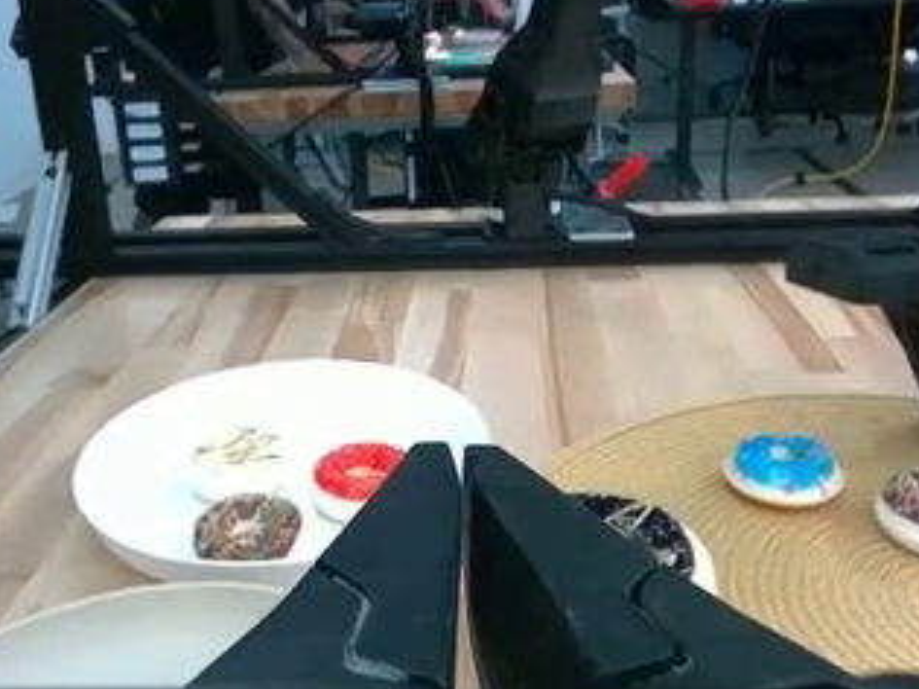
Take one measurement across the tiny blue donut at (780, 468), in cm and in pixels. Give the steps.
Real size ~ 4.7 cm
Opposite edges: (727, 470), (838, 470)
Apparent size = 838 - 727 = 111 px
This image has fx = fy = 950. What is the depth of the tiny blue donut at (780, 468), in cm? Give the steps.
Depth = focal length * real size / apparent size = 950 * 4.7 / 111 = 40.2 cm
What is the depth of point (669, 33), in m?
4.035
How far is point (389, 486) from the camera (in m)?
0.093
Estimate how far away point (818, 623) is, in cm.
34.4
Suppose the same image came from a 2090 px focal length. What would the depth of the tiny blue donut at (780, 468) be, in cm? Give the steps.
Depth = focal length * real size / apparent size = 2090 * 4.7 / 111 = 88.5 cm
